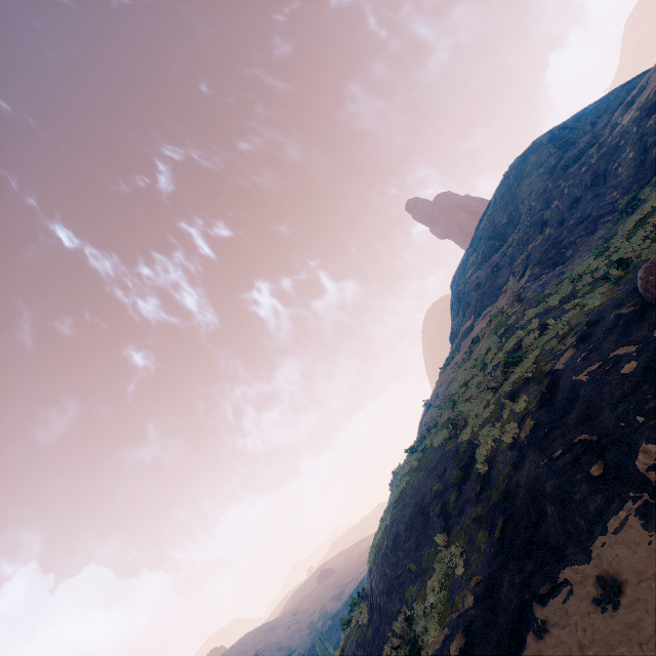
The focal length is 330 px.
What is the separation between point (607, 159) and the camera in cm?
2612

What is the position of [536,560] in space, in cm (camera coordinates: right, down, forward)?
(534, 594, 839)

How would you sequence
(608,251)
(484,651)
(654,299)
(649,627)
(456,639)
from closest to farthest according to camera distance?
1. (649,627)
2. (484,651)
3. (456,639)
4. (654,299)
5. (608,251)

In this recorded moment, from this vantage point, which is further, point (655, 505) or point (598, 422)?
point (598, 422)

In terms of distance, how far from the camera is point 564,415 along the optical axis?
32.3ft

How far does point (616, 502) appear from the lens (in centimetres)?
736

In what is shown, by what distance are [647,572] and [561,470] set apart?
295cm

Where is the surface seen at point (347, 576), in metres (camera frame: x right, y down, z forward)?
(4.72, 58.68, 77.44)

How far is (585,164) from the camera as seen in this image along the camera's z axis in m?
29.2

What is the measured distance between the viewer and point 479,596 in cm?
904

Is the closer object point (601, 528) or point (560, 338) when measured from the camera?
point (601, 528)

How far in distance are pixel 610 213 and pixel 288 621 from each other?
92878mm

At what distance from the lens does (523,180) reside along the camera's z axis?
134ft

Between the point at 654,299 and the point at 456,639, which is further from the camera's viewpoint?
the point at 654,299

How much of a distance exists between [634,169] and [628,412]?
2390 centimetres

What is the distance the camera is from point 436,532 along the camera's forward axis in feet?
42.2

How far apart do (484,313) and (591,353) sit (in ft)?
77.7

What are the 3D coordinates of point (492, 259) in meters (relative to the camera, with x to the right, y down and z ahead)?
(19.33, -8.01, 38.53)

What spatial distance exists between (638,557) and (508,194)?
4783cm

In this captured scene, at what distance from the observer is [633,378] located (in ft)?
28.7

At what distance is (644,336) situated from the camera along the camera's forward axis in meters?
9.45

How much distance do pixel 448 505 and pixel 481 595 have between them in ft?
13.0

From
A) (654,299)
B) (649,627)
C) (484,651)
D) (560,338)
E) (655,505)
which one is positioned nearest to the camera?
(649,627)
